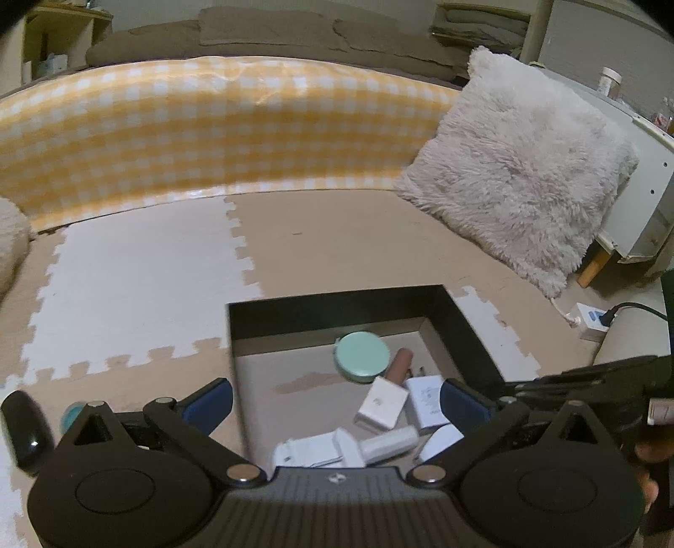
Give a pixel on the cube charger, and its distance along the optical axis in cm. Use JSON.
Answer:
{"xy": [381, 405], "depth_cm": 23.9}

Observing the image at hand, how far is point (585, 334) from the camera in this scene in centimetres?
38.4

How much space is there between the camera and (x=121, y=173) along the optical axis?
1.170 ft

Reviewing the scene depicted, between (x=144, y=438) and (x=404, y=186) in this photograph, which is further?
(x=404, y=186)

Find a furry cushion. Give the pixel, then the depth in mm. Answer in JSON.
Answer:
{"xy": [522, 181], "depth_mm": 396}

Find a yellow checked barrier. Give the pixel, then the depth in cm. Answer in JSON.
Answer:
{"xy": [211, 131], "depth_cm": 36.4}

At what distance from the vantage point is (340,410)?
0.252m

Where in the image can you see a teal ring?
[70,415]

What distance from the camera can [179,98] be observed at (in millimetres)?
301

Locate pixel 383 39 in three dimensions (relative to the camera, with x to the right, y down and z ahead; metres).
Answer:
(0.263, -1.476, 1.247)

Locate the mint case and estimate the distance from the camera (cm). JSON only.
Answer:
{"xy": [363, 356], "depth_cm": 27.7}

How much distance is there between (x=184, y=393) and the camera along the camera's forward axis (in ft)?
0.782

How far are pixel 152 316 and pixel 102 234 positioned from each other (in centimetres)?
20.4

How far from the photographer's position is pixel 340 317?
0.901 feet

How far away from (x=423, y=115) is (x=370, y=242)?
269mm

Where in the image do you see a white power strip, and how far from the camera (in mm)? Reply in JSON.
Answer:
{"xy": [590, 321], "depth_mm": 386}

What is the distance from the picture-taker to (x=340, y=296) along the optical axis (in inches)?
10.11

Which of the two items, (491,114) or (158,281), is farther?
(491,114)

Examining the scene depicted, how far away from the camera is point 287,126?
0.404 metres

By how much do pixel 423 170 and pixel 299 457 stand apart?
508 mm

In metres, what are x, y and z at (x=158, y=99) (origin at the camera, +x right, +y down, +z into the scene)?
(-0.227, -0.266, 0.289)

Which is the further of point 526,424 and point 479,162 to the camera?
point 479,162

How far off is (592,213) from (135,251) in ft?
2.239
